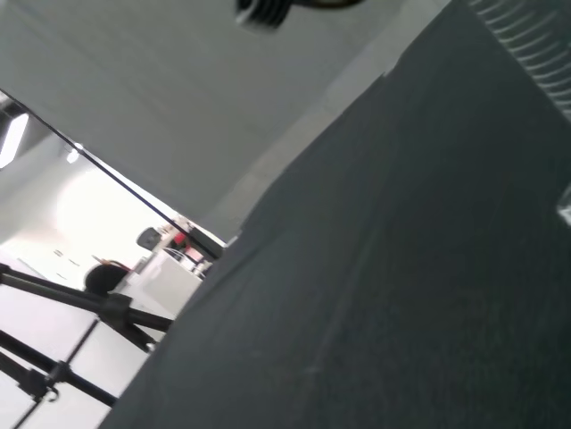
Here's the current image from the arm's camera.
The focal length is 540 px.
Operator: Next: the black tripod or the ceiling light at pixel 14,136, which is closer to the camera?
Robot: black tripod
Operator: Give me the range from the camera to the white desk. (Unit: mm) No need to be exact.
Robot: 2746
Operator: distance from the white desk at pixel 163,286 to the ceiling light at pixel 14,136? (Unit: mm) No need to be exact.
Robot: 4909
